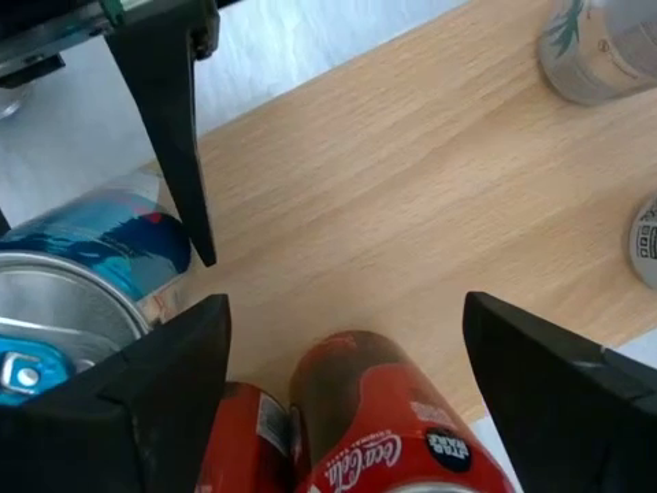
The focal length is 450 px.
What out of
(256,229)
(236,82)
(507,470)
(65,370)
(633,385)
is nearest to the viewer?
(633,385)

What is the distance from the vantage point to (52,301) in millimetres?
101

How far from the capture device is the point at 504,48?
224mm

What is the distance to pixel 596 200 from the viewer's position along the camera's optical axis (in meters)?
0.235

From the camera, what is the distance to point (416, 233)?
0.228 meters

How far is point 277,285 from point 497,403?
0.472 ft

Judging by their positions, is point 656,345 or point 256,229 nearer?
point 256,229

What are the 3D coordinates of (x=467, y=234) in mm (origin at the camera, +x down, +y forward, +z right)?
(-6, 231, 71)

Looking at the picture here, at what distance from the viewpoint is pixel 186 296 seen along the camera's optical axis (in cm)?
22.0

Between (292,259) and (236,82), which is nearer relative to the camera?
(292,259)

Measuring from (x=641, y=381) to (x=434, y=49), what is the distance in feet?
0.631

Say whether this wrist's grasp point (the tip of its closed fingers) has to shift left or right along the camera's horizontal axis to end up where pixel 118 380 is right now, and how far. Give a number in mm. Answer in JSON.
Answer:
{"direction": "left", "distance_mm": 35}

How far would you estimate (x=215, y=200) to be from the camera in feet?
0.712

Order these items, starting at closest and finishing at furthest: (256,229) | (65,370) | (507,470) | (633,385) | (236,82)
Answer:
(633,385) → (65,370) → (256,229) → (236,82) → (507,470)

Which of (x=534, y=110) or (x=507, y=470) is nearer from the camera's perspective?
(x=534, y=110)

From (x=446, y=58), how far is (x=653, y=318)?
0.175 meters

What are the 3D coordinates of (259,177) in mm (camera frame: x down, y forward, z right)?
(-34, 218, -34)

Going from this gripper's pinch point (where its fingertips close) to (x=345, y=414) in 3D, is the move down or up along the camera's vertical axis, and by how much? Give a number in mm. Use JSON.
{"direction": "down", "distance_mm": 34}

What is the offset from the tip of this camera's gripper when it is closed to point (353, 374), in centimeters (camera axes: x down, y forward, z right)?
(2.9, 5.5, 0.5)

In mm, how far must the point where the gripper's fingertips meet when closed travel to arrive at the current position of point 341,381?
62

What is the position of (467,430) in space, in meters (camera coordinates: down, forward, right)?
(0.056, 0.136, 0.042)

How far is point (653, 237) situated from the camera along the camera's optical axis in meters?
0.220

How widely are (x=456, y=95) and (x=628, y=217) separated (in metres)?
0.111

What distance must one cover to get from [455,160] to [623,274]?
0.109m

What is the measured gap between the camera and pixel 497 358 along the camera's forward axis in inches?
3.68

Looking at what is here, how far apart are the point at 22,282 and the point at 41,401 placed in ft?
0.188

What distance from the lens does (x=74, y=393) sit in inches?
2.30
